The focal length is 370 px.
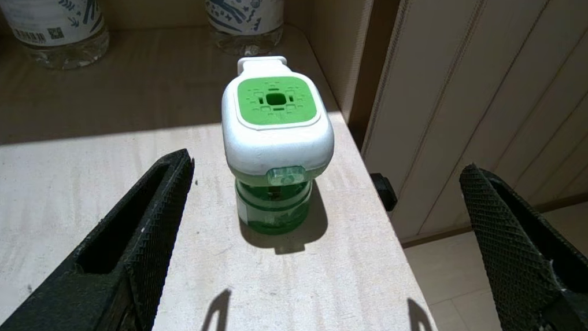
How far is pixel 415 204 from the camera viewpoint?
3.037 feet

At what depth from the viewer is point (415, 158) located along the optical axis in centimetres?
77.4

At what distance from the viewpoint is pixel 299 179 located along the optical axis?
16.7cm

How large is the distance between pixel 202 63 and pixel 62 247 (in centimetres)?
19.6

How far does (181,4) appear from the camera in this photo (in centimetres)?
36.4

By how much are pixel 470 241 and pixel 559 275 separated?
1.202 meters

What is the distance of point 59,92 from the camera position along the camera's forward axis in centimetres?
30.1

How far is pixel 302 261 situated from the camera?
20.7 centimetres

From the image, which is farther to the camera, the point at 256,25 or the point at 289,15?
the point at 289,15

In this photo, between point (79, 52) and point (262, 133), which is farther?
point (79, 52)

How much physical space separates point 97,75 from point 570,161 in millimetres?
1135

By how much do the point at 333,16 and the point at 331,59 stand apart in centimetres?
3.3

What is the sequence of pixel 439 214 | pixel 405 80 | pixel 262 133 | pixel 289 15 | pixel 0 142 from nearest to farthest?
1. pixel 262 133
2. pixel 0 142
3. pixel 289 15
4. pixel 405 80
5. pixel 439 214

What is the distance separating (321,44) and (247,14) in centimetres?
6.8

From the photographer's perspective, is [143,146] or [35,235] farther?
[143,146]

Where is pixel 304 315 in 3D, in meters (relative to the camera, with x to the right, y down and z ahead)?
(0.005, 0.075, 0.185)

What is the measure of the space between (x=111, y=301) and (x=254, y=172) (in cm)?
9.9

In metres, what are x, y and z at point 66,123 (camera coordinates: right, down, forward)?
(-0.167, -0.031, 0.276)

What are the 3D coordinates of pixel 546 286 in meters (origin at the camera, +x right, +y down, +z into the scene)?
(0.054, 0.026, 0.077)

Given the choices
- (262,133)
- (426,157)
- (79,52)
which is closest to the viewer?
(262,133)

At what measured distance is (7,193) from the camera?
0.230 metres

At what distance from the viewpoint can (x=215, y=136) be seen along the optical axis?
0.275m

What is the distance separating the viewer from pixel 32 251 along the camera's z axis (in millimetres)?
204
